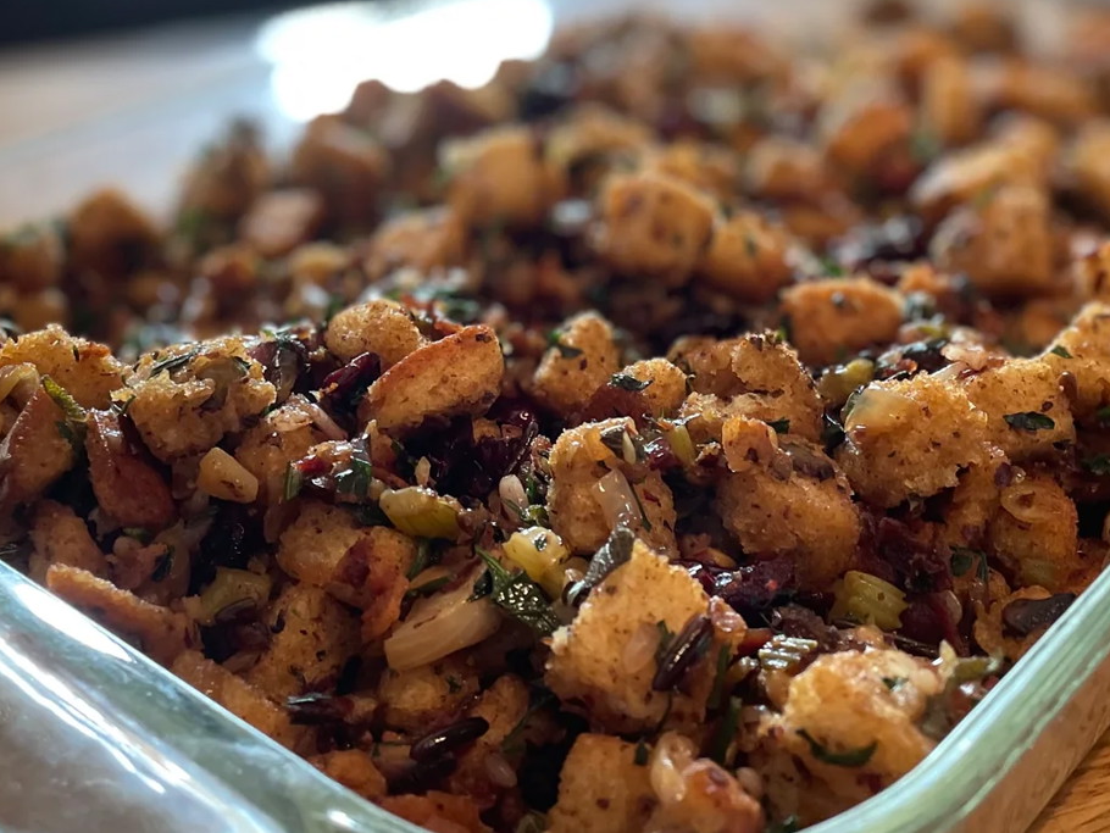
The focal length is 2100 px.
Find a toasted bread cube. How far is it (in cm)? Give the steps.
Position in the image: (627, 642)
Edges: (586, 716), (676, 566)
Size in pixels = sqrt((676 - 586)**2 + (716 - 566)**2) = 175 px
Actual size ~ 2.3 cm
Distance = focal length * actual size / size in pixels = 2100 * 2.3 / 175 = 27.6 cm
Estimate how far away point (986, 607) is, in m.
0.309
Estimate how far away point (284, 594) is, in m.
0.300
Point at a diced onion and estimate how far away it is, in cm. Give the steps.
Position in the image: (442, 631)
Edges: (383, 656), (497, 607)
Size in pixels = sqrt((497 - 383)**2 + (656 - 607)**2) = 124 px
Actual size ~ 1.7 cm
Distance = focal length * actual size / size in pixels = 2100 * 1.7 / 124 = 28.8 cm
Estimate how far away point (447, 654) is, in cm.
29.0
